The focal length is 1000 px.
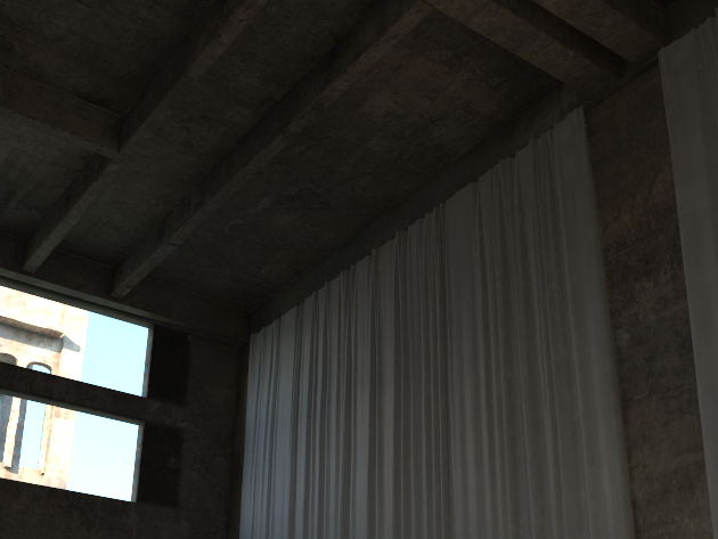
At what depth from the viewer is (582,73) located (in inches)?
456

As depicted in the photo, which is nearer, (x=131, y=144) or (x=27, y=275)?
(x=131, y=144)

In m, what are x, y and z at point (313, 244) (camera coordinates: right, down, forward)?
(-0.70, -0.37, 15.93)

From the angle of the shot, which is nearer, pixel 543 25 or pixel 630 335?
pixel 630 335

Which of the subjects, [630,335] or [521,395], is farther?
[521,395]

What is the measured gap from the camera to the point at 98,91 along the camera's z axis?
42.3ft

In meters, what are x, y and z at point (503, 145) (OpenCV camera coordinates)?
(1.86, -1.58, 13.17)

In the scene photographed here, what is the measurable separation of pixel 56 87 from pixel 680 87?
739cm

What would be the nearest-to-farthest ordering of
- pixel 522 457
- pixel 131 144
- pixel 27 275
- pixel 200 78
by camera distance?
pixel 522 457 → pixel 200 78 → pixel 131 144 → pixel 27 275

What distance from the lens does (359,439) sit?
13561mm

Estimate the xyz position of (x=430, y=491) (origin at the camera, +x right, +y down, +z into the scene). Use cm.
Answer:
(86, 269, 1193)

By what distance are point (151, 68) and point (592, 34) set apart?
17.0ft

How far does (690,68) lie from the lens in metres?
10.6

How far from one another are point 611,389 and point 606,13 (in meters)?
3.91

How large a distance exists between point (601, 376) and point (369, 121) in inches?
192

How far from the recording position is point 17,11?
38.6 ft

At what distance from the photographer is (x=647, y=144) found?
11.0 meters

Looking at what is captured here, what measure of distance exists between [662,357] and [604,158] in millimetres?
2682

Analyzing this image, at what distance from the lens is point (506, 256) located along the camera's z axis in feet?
40.0

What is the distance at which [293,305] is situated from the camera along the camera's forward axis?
54.7 ft

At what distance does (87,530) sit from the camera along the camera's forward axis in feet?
48.8

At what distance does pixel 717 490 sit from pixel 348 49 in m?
6.33

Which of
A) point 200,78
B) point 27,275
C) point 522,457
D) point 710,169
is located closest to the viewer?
point 710,169
